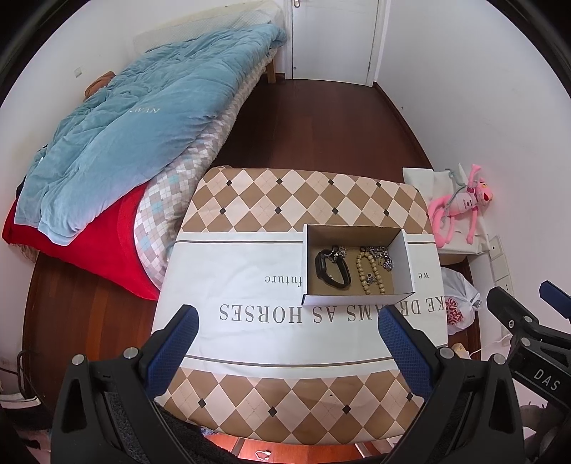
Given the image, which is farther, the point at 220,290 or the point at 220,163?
the point at 220,163

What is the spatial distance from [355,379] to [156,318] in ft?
1.223

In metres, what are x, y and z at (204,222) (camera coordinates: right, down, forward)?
(-0.176, -0.042, 0.446)

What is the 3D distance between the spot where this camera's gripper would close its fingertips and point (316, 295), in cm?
18.0

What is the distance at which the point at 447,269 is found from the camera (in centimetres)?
74.0

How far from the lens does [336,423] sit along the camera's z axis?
10.24 inches

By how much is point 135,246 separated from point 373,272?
0.511 meters

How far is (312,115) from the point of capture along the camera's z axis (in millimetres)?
1429

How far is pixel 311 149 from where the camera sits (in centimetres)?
122.8

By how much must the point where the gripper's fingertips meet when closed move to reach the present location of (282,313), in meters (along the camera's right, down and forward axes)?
(-0.008, 0.085, 0.226)

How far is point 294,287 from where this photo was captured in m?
0.379

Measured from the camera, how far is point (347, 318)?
349 mm

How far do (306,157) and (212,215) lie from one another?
89.4cm

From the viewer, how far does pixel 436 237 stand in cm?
63.6

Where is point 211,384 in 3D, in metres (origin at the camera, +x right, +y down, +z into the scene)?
(-0.125, 0.236, 0.294)

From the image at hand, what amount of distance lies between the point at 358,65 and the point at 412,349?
2493mm

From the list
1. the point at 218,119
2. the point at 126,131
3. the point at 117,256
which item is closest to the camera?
the point at 126,131

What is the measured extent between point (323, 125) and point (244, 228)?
1.257 metres

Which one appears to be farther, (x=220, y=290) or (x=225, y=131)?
(x=225, y=131)

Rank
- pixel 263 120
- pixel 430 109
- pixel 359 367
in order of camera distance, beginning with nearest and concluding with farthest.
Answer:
pixel 359 367 → pixel 430 109 → pixel 263 120

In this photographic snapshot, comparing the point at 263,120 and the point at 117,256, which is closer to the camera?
the point at 117,256

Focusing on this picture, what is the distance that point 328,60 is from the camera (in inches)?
63.04

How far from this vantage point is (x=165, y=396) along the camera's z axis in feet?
0.899

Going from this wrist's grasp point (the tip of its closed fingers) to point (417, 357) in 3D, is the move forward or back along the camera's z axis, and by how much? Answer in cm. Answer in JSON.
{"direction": "back", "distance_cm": 6.4}

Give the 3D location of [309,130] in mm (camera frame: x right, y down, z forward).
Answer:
(152, -754, 1328)

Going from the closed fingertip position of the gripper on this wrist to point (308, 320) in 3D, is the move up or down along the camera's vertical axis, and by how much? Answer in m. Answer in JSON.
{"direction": "down", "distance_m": 0.096}

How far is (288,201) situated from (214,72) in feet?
1.886
